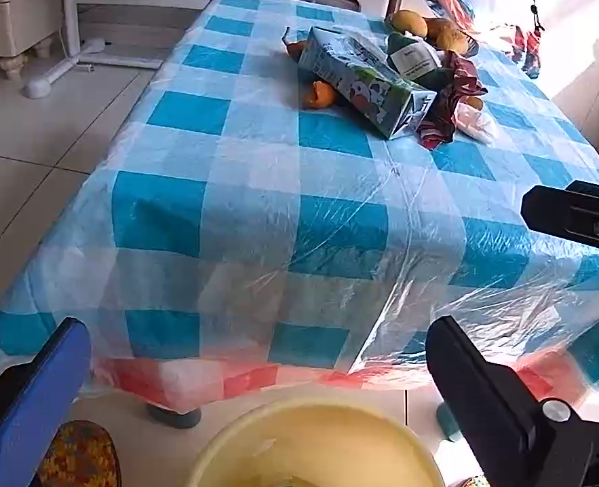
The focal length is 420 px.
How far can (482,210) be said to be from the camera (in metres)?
0.273

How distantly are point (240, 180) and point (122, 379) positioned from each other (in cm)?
24.9

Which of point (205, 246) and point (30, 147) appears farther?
point (30, 147)

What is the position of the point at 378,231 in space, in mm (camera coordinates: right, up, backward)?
(47, 7, -245)

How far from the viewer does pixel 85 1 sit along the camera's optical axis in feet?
3.470

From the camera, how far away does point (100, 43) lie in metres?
1.271

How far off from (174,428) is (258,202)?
43.5 centimetres

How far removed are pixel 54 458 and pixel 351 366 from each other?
15.04 inches

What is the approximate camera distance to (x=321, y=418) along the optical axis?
357 millimetres

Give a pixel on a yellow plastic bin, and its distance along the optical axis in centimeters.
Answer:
(422, 449), 32.1 centimeters

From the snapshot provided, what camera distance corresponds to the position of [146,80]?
118.6 cm

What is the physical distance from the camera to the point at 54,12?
42.91 inches

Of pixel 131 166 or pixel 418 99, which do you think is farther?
pixel 418 99

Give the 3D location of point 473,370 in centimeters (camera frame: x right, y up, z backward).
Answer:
(4.0, -3.0, -8.7)

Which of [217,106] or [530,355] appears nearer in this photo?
[217,106]

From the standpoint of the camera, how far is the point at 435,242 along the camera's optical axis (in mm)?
249

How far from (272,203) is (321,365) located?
0.162 m

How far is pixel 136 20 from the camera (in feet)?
4.230
